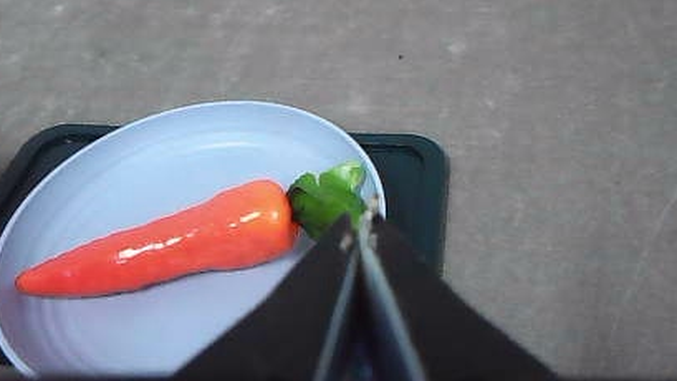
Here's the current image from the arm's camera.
I'm curious, is the carrot @ 249,224 wider than 60 mm? True or false? Answer: false
Going by the picture alone, is the blue plate @ 156,166 up or down from the carrot @ 249,224? One word. Answer: up
Direction check: does moving the green vegetable @ 325,197 to the blue plate @ 156,166 mean going left or right in the image? Answer: left
